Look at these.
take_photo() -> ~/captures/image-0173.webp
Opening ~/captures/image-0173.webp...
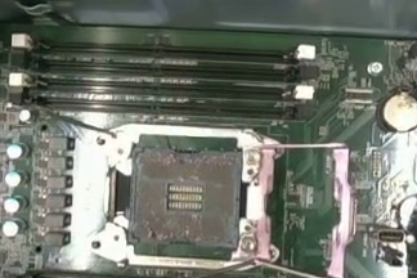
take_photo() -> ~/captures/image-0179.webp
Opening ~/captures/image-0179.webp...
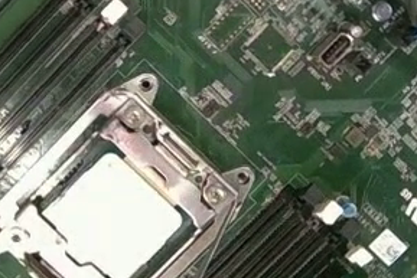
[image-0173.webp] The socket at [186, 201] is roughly 9.1 cm across.
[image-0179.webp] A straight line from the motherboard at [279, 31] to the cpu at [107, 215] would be 10.4 cm long.
